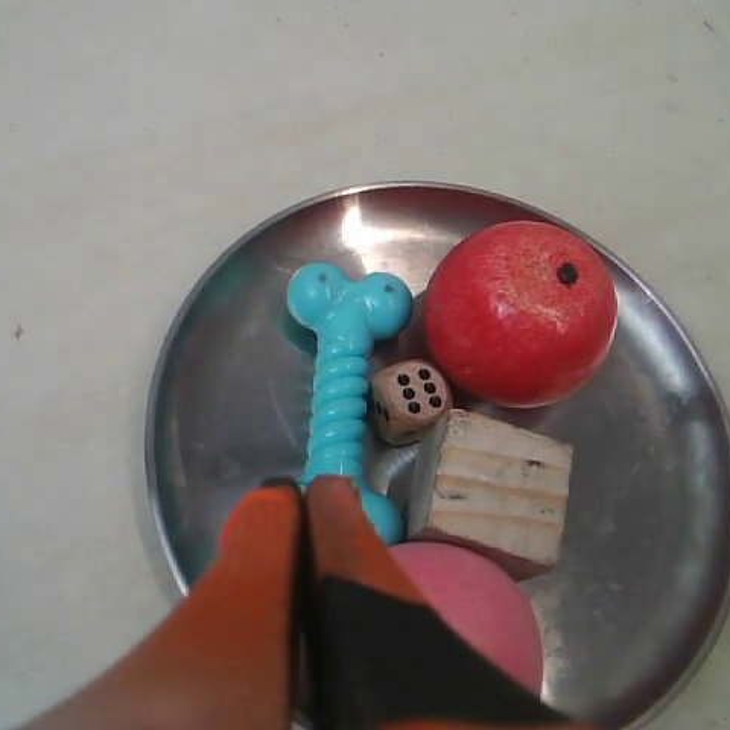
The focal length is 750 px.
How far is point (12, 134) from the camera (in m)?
0.39
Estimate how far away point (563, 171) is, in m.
0.42
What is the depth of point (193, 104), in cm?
41.3
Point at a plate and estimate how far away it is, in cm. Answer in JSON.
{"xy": [633, 604], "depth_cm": 31.2}
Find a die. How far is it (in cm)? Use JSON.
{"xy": [411, 391], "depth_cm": 31.7}
